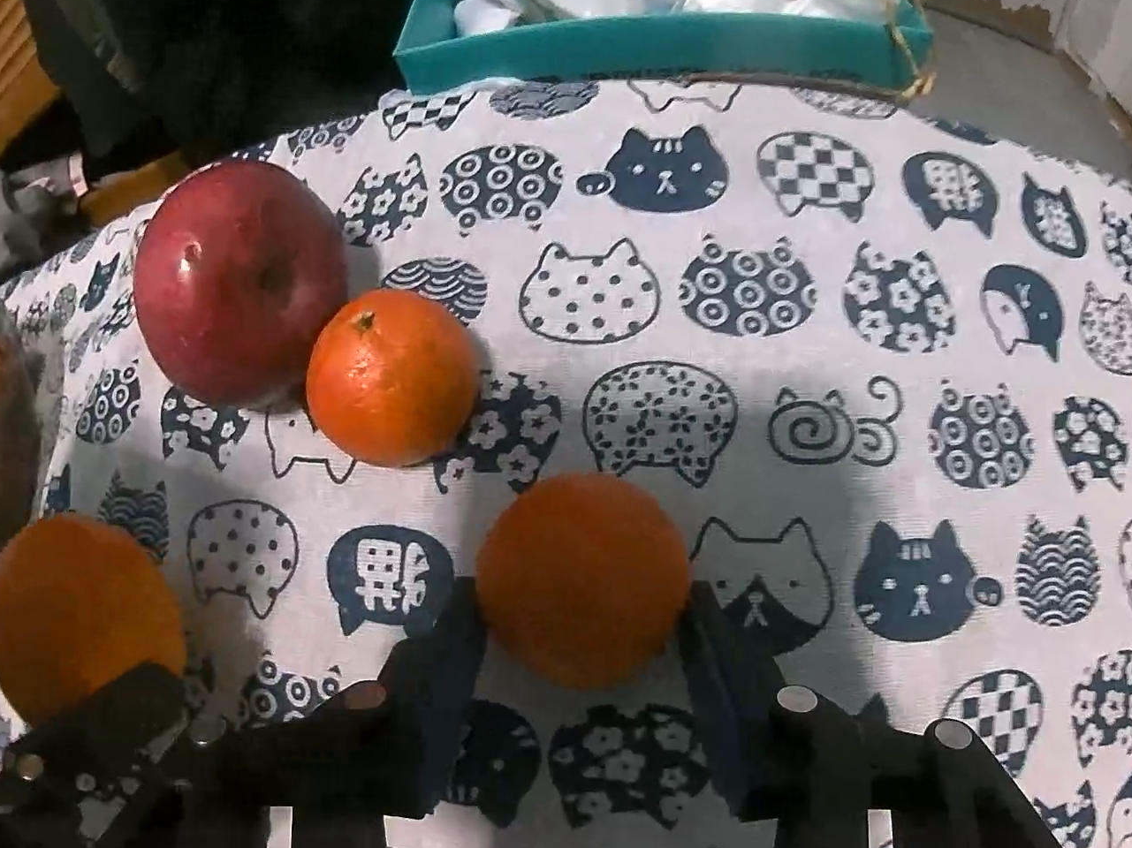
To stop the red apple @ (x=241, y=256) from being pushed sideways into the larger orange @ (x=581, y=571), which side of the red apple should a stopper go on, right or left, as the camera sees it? right
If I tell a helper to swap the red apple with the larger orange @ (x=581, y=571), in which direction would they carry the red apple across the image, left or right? right
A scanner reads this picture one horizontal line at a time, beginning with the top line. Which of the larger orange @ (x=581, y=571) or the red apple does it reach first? the red apple
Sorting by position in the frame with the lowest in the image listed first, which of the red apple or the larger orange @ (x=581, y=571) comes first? the larger orange
